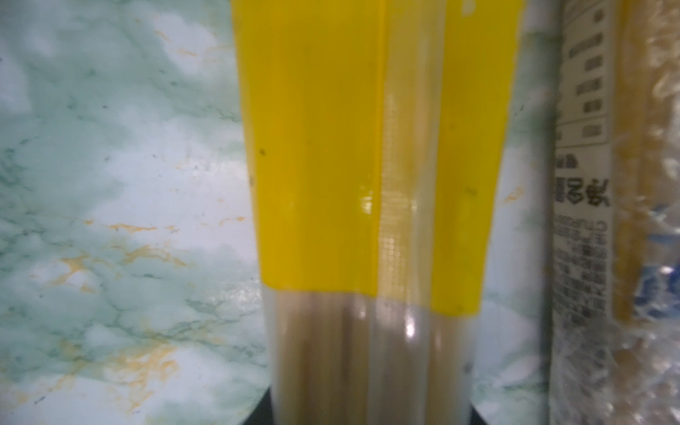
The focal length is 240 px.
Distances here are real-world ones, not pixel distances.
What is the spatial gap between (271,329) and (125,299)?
0.063m

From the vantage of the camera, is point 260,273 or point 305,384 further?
point 260,273

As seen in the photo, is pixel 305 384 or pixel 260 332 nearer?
pixel 305 384

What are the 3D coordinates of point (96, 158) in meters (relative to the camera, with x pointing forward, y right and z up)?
(0.091, -0.098, 0.018)

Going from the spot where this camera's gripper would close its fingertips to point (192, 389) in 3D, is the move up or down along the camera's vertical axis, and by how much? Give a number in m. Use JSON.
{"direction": "down", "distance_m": 0.023}

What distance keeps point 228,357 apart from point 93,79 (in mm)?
112

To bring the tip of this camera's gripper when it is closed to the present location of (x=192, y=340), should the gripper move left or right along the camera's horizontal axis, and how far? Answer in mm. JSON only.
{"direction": "left", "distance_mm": 69}

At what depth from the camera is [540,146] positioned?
0.268ft

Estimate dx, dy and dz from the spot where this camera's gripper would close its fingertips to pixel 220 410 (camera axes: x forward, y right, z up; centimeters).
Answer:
(0.9, -5.9, -3.3)

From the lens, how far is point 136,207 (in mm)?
93

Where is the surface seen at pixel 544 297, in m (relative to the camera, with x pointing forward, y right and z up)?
(0.088, 0.071, -0.031)

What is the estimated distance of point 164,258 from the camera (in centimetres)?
9.6

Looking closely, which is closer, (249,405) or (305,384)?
(305,384)

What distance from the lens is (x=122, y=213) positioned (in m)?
0.093

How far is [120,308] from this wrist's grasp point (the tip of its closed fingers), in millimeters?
99

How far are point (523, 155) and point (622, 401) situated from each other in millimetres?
74

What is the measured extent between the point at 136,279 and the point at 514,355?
0.502 ft

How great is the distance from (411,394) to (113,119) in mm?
141

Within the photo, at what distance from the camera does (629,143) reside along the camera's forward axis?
0.063 m

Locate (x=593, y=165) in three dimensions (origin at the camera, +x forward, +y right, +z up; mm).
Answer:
(69, 70, 12)

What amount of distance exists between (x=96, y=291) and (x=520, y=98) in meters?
0.177

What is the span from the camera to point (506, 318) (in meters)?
0.090

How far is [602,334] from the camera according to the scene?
71 mm

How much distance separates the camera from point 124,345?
10.1 centimetres

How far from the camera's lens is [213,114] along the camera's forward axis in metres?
0.088
